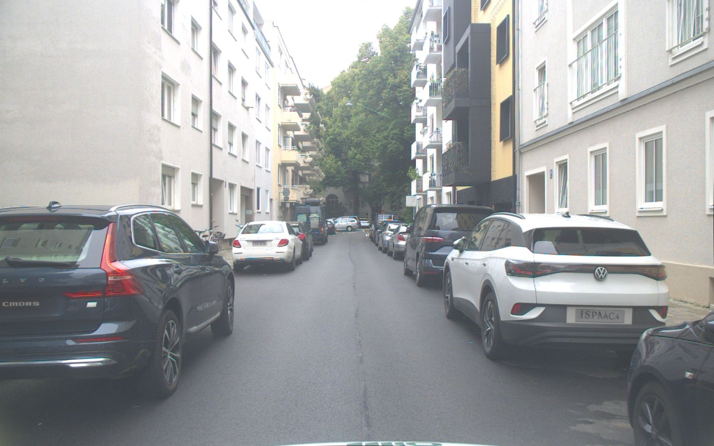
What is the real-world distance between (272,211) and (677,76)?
35.1m

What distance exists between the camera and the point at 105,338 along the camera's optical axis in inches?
176

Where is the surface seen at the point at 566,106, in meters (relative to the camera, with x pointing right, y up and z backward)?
(5.45, 2.89, -16.06)

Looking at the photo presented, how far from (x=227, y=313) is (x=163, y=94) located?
1470cm

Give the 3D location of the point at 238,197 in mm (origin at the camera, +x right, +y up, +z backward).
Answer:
(-6431, 1074, -31072)

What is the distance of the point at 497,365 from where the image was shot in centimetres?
617

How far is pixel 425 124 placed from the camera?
150 ft

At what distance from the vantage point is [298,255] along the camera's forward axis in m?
19.3

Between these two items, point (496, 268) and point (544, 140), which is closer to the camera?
point (496, 268)

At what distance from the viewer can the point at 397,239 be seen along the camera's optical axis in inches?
977

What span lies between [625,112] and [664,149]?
5.61 feet

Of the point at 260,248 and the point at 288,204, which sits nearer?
the point at 260,248

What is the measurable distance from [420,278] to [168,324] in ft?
32.1

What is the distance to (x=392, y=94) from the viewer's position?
2085 inches

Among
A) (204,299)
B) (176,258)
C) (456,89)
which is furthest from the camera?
(456,89)

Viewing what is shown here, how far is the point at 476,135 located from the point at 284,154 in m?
24.5

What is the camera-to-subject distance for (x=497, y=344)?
6.26m

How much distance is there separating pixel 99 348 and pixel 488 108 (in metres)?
21.6

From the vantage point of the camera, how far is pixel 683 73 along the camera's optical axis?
1056 cm

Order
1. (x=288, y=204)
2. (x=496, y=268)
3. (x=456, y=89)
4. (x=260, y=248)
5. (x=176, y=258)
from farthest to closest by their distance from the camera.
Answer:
(x=288, y=204)
(x=456, y=89)
(x=260, y=248)
(x=496, y=268)
(x=176, y=258)

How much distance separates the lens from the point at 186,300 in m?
5.71

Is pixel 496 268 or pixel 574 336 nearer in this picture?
pixel 574 336

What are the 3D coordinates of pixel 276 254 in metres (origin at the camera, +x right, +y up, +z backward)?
(-2.50, -0.98, -17.43)
